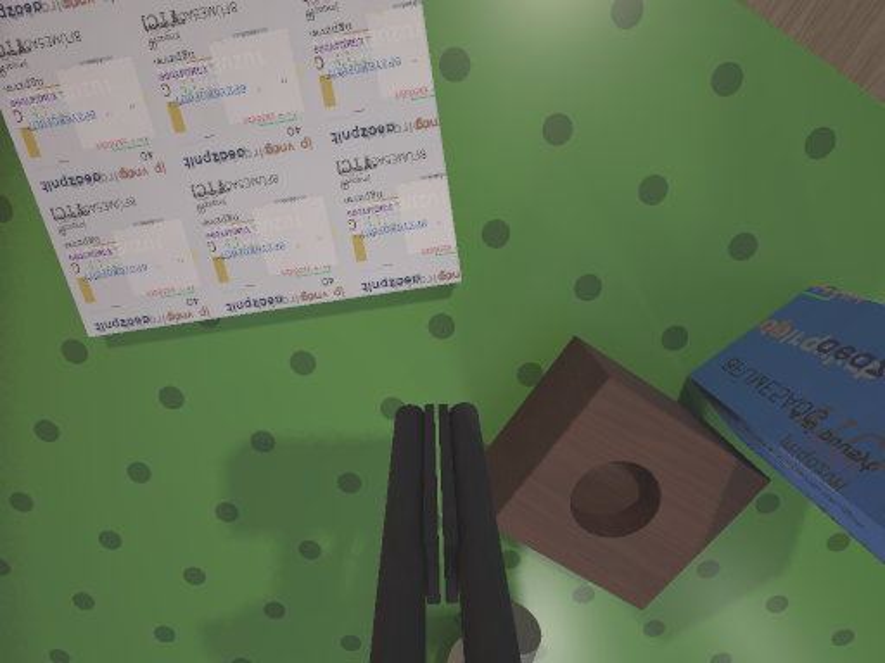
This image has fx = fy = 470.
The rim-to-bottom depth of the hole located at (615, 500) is 1.3 cm.
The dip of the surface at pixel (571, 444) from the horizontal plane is 1 deg.
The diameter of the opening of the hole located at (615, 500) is 3.5 cm.
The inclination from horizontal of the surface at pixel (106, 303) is 0 deg.
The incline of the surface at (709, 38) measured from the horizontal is 0 deg.
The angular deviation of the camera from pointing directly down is 17 deg.
